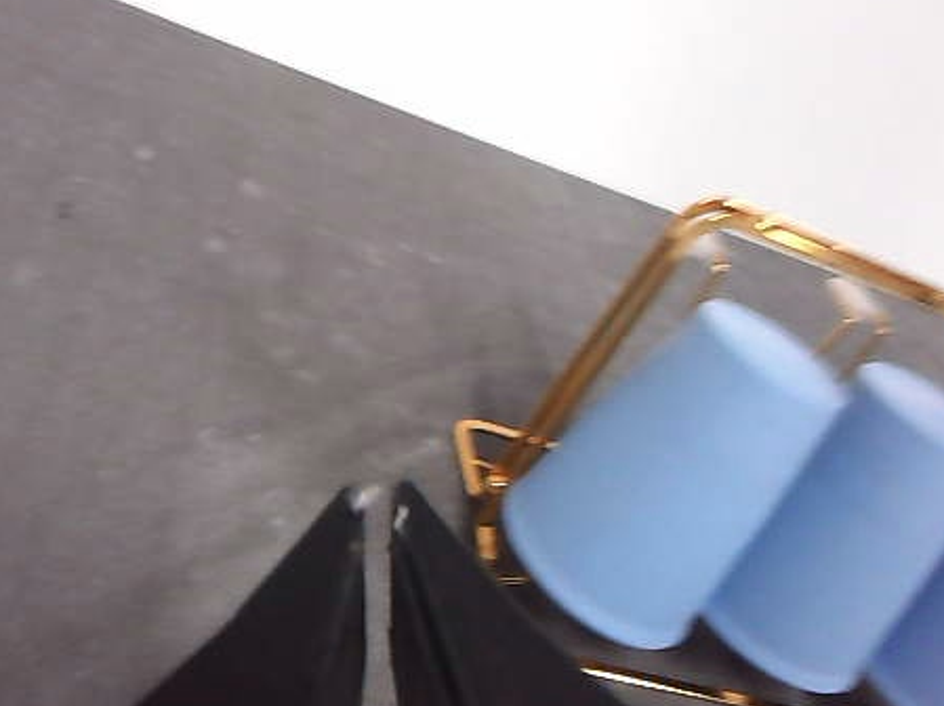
What advance is still needed to bring the fingertips level with the cup near (635,515)?
(A) 0.319 m (B) 0.183 m
(B) 0.183 m
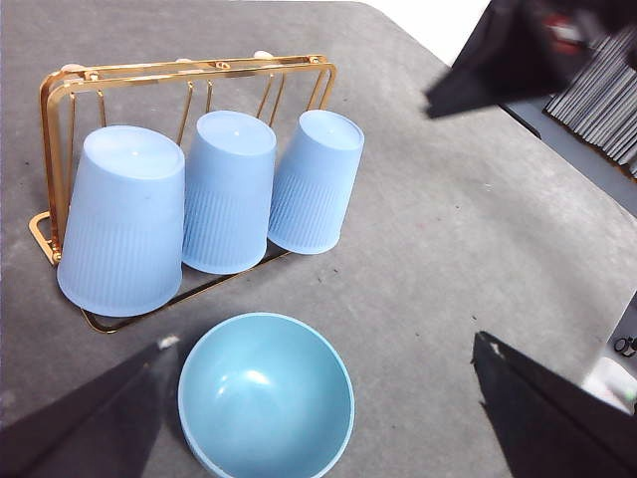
What advance is still needed to bring the fingertips level with the bowl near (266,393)?
(A) 0.045 m (B) 0.022 m (C) 0.181 m (D) 0.090 m
(C) 0.181 m
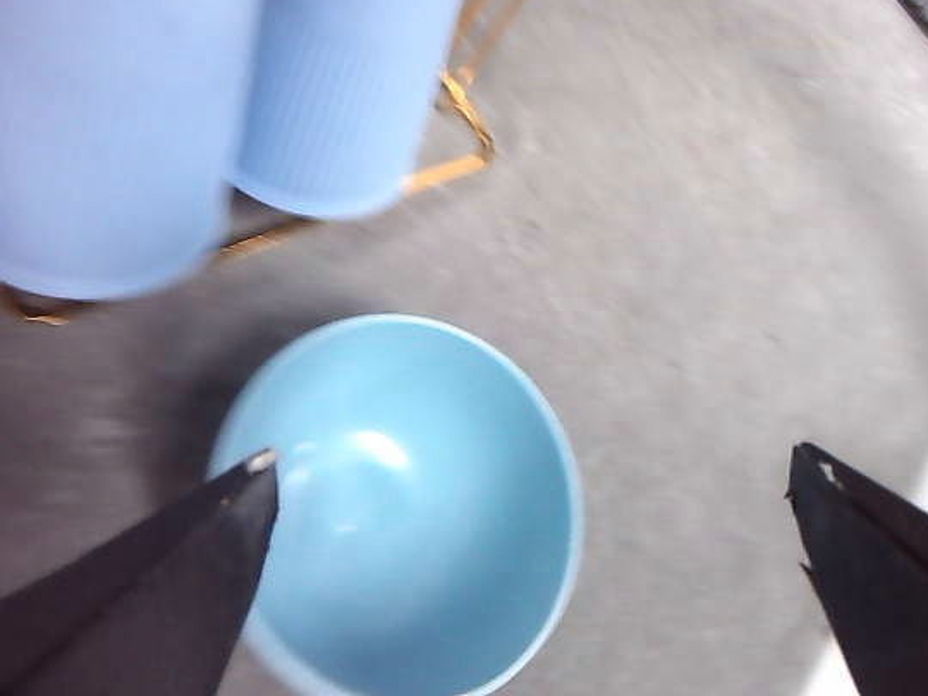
What advance is still needed to bring the fingertips level with the bowl near (428,540)?
(A) 0.128 m (B) 0.079 m (C) 0.207 m (D) 0.049 m
(A) 0.128 m
